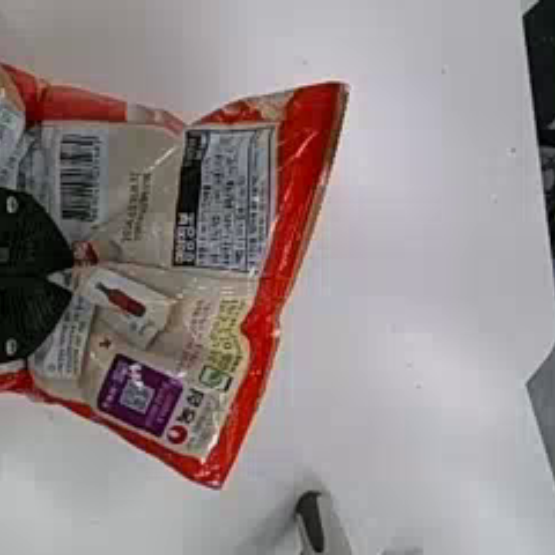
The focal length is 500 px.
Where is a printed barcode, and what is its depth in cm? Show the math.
Pixel: (79, 146)
Endpoints: (82, 135), (82, 220)
Apparent size = 220 - 135 = 85 px
True size ≈ 3.7 cm
Depth = focal length * true size / apparent size = 500 * 3.7 / 85 = 21.8 cm
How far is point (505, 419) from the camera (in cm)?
69.9
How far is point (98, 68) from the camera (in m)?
0.235
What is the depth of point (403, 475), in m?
0.527
